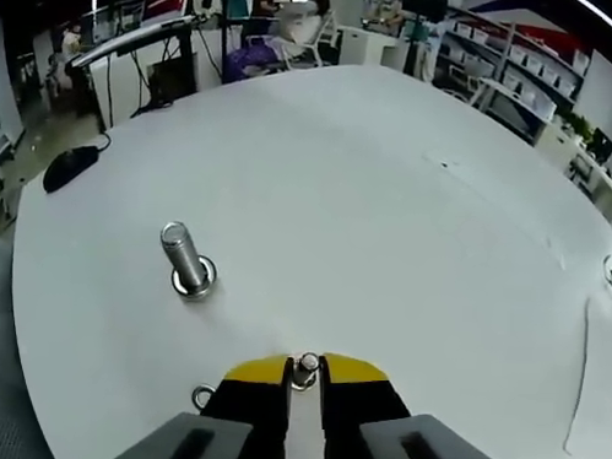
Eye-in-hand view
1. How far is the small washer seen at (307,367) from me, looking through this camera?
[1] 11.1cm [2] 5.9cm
[1] 11.1cm
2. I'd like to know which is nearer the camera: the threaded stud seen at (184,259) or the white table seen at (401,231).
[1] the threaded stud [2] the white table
[1] the threaded stud
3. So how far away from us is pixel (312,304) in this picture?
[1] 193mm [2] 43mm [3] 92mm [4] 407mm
[1] 193mm
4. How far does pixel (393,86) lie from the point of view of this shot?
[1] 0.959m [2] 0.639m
[2] 0.639m
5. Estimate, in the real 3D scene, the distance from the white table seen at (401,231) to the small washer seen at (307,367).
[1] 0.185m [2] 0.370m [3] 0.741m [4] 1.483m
[1] 0.185m
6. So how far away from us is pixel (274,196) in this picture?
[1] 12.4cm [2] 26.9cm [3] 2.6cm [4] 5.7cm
[2] 26.9cm
